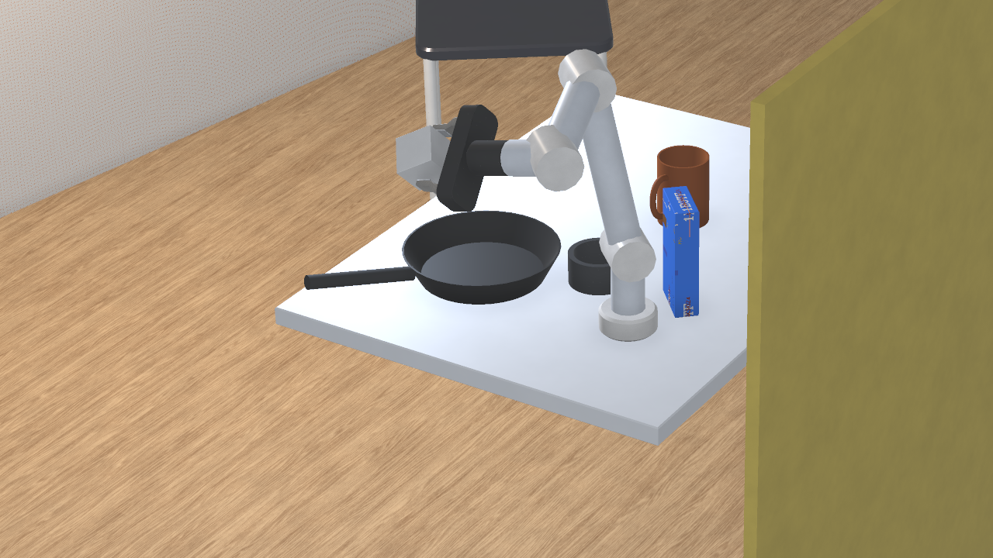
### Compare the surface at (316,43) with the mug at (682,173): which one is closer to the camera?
The mug at (682,173).

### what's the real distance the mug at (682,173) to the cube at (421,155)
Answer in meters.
0.59 m.

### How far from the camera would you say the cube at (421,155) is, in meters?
3.60 m.

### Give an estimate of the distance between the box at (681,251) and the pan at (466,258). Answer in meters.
0.38 m.

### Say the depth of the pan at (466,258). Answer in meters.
4.03 m.

